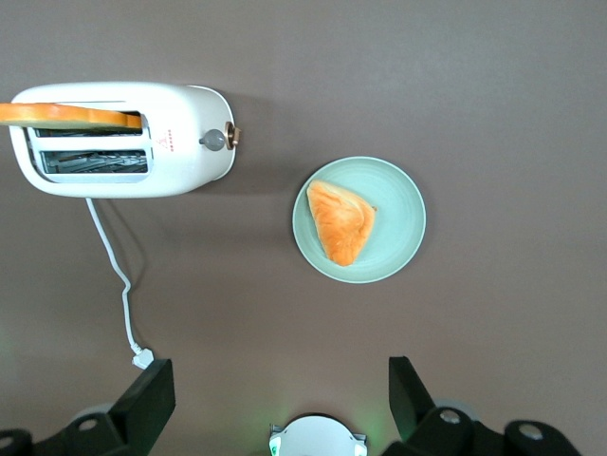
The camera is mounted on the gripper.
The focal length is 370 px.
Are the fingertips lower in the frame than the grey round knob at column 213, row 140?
Yes.
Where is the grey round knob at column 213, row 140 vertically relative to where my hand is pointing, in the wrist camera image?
Up 119 millimeters.
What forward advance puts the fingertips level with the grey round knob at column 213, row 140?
270 millimeters.
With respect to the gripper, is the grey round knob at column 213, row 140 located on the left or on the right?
Left.
